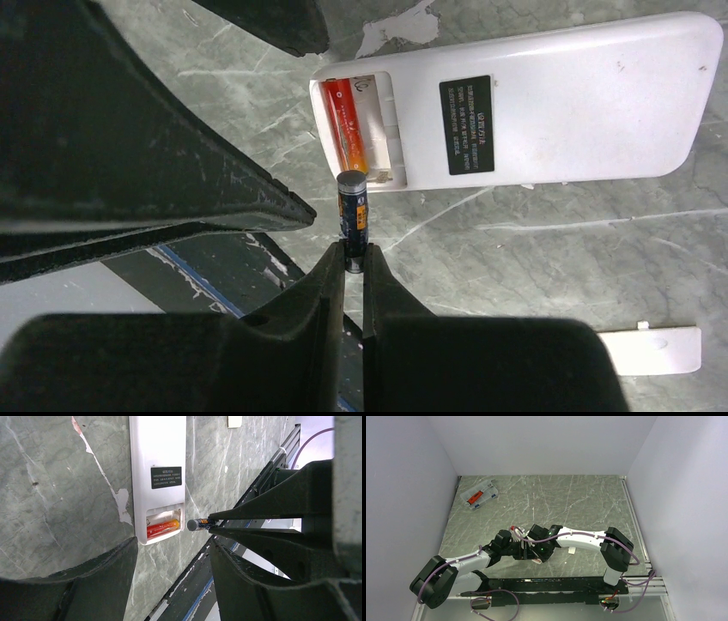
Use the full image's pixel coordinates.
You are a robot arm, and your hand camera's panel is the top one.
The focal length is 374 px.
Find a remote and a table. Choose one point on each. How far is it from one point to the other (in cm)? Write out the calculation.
Remote: at (557, 95), depth ≈ 12.3 cm
Table: at (557, 257), depth ≈ 18.2 cm
Difference in the image plane ≈ 6.9 cm
Depth difference = 18.2 - 12.3 = 5.9 cm
Total distance = √(difference in the image plane² + depth difference²) = √(6.9² + 5.9²) = 9.1 cm
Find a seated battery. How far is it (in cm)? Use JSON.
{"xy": [350, 120], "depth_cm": 14.7}
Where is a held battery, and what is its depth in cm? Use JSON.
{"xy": [352, 215], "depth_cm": 12.8}
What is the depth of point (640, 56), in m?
0.11
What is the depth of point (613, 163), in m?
0.13
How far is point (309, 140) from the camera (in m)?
0.17
